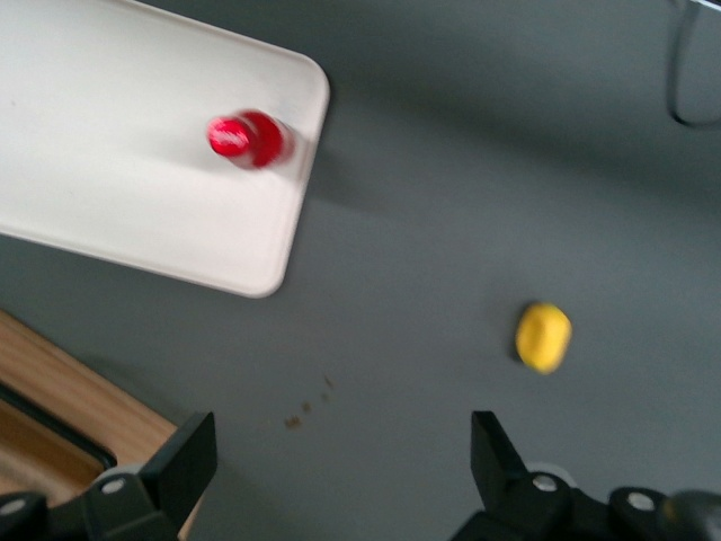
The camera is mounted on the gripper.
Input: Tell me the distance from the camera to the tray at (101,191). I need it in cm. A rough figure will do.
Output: 47
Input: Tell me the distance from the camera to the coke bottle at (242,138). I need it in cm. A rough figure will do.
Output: 32
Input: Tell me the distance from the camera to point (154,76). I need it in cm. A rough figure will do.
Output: 44
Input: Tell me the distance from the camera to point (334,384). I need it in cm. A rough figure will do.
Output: 55
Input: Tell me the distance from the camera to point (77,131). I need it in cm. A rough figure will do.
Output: 45
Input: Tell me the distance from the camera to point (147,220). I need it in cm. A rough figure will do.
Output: 48
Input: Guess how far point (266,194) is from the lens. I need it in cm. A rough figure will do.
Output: 48
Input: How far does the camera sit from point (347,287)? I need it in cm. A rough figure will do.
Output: 52
